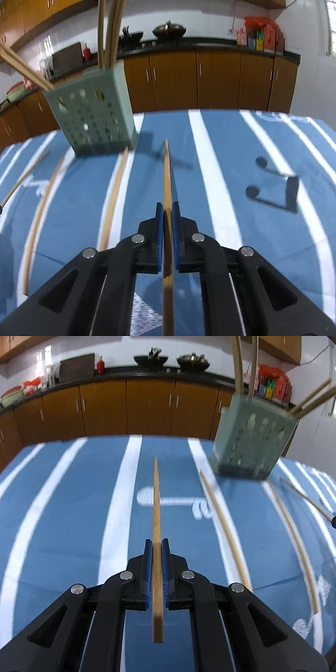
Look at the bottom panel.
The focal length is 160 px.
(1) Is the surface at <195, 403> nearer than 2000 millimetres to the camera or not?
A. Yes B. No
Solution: A. Yes
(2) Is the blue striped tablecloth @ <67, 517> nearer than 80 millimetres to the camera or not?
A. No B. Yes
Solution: A. No
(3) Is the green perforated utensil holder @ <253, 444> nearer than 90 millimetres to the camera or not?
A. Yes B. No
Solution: B. No
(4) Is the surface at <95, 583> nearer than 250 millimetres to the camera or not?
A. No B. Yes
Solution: B. Yes
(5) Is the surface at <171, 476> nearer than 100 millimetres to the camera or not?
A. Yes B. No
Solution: B. No
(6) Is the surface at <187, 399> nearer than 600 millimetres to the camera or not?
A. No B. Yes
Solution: A. No
